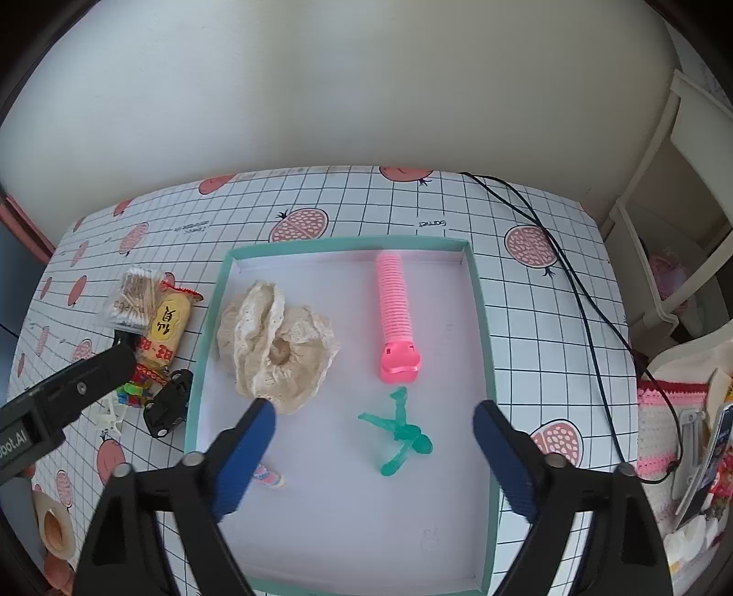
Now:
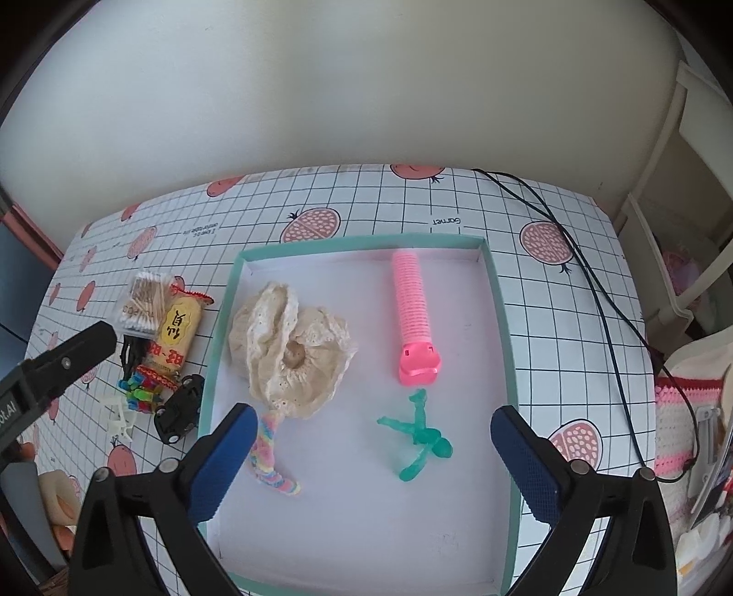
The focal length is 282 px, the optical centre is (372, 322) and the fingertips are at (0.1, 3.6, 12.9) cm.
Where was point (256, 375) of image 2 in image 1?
[242, 371]
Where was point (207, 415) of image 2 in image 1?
[195, 409]
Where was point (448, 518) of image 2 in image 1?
[429, 514]
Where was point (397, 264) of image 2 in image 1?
[381, 265]
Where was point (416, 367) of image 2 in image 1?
[397, 365]
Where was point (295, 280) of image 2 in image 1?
[281, 279]
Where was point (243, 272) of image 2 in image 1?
[232, 270]
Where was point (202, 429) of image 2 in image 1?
[190, 423]
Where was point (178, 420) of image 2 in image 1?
[166, 414]
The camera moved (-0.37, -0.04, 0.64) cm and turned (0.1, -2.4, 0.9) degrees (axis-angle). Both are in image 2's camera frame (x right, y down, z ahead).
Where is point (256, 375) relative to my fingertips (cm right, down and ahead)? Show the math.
In image 1: (242, 371)
Lens distortion: small
Corrected for the turn = (242, 371) rotated by (-0.1, 2.4, -0.9) degrees = (257, 373)
Disparity in y = 373 - 375 = -2 px, too small to triangulate
Depth by eye ≈ 18.2 cm
Right of the camera ≈ -8.0 cm
Down from the camera ≈ 3.7 cm
From the fingertips = (right, down, depth) - fingertips = (-8.0, 3.7, 18.2) - (0.1, 3.6, 12.9) = (-8.1, 0.1, 5.3) cm
Between the fingers? no
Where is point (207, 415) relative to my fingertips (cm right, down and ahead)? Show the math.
In image 1: (195, 409)
Lens distortion: too large to triangulate
Depth by eye ≈ 18.5 cm
Right of the camera ≈ -12.9 cm
Down from the camera ≈ 7.2 cm
From the fingertips = (right, down, depth) - fingertips = (-12.9, 7.2, 18.5) - (0.1, 3.6, 12.9) = (-13.0, 3.6, 5.6) cm
Between the fingers? no
